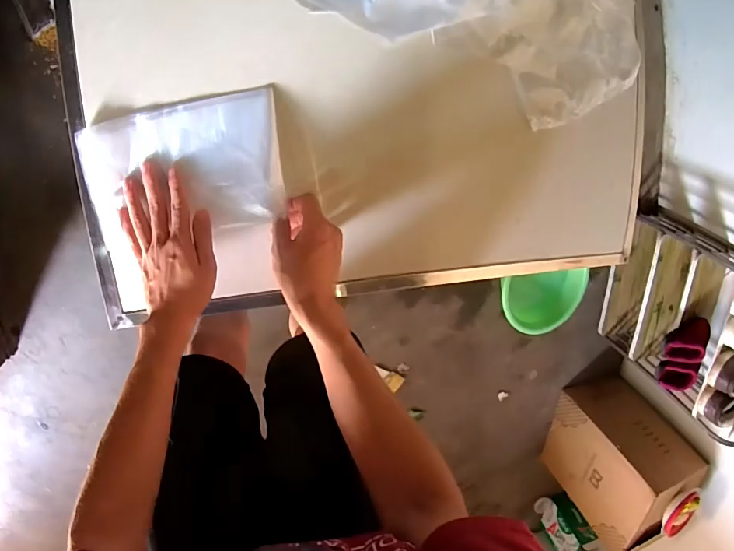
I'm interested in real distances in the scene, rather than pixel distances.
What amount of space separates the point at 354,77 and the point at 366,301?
2.593 feet

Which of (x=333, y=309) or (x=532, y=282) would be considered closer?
(x=333, y=309)

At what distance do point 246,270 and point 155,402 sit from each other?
193mm

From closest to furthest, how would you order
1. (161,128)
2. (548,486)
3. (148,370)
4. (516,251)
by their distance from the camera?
(148,370) → (161,128) → (516,251) → (548,486)

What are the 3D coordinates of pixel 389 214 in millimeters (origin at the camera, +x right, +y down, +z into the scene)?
(29, -76, 593)

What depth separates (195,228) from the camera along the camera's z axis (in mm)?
483

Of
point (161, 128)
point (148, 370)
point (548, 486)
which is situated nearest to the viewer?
point (148, 370)

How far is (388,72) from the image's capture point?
0.528 metres

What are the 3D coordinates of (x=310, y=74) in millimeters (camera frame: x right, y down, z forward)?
(-54, -228, 503)

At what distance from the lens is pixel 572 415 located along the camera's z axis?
153.9 centimetres

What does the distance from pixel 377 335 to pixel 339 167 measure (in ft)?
2.759

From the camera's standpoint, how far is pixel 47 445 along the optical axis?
119.1 centimetres

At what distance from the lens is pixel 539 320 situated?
1.386 meters

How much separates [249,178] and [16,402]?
1123 millimetres

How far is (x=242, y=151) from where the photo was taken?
0.494m

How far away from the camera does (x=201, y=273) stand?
1.548 feet

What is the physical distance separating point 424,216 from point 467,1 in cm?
28.2

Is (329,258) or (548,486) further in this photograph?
(548,486)

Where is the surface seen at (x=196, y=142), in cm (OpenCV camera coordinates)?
(-18.0, -15.1, 48.7)

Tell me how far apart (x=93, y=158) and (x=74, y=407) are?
1.096 metres

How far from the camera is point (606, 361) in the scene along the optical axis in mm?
1573

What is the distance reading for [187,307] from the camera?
45.3 cm
